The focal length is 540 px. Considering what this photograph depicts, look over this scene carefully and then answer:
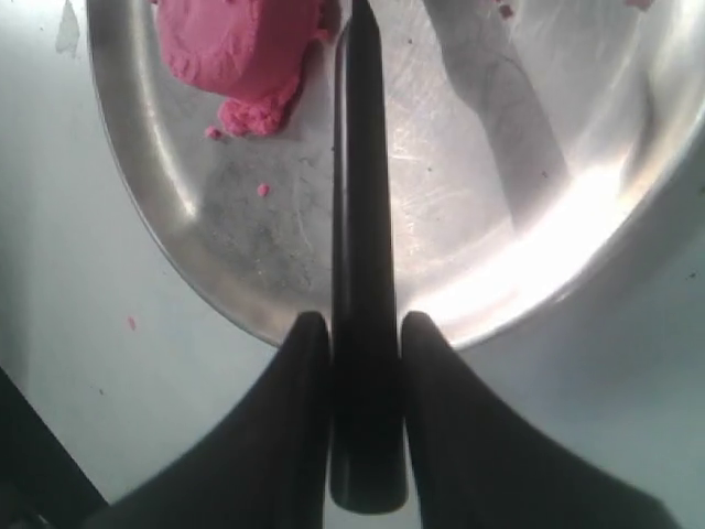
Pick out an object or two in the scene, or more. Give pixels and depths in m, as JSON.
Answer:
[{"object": "handle", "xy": [364, 332], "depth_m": 0.106}, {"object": "dough", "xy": [237, 43], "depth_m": 0.185}]

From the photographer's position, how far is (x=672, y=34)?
129 mm

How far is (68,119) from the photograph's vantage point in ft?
1.04

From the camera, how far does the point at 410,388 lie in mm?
88

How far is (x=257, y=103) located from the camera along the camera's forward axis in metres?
0.21

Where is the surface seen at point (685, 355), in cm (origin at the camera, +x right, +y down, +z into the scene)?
(8.5, 2.9, 13.9)

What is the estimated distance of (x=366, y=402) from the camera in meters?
0.08

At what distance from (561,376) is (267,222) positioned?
124 mm

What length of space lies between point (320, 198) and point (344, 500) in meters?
0.12

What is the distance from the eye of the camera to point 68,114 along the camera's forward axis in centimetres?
31.8

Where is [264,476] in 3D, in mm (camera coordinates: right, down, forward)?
(-10, 28, 64)

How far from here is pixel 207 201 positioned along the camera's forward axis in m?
0.24

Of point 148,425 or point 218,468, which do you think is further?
point 148,425

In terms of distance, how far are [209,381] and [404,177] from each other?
0.497 ft

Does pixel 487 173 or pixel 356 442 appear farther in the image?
pixel 487 173

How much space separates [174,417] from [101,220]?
11.7 centimetres

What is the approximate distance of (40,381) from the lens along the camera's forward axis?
0.39m

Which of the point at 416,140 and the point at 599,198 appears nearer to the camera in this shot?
the point at 599,198
